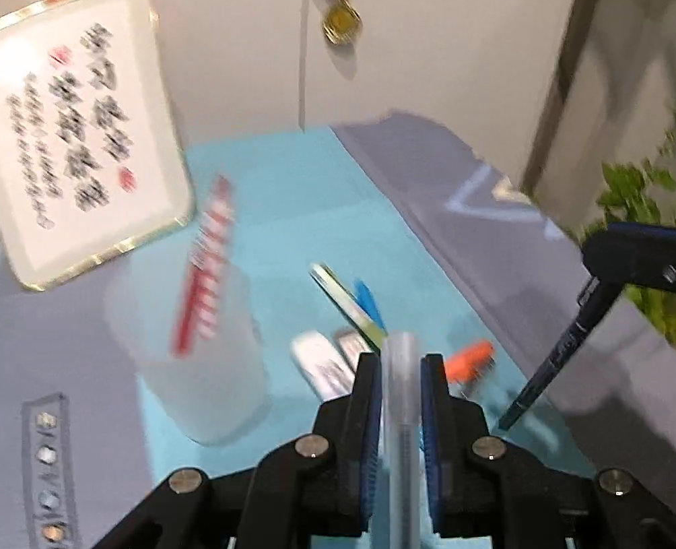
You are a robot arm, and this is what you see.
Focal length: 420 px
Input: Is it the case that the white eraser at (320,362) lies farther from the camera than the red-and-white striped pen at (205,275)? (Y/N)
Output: Y
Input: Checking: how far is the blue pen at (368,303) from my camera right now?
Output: About 0.304 metres from the camera.
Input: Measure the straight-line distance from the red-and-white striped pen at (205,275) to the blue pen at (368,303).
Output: Around 0.137 metres, point to point.
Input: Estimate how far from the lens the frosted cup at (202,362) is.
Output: 0.174 metres, roughly.
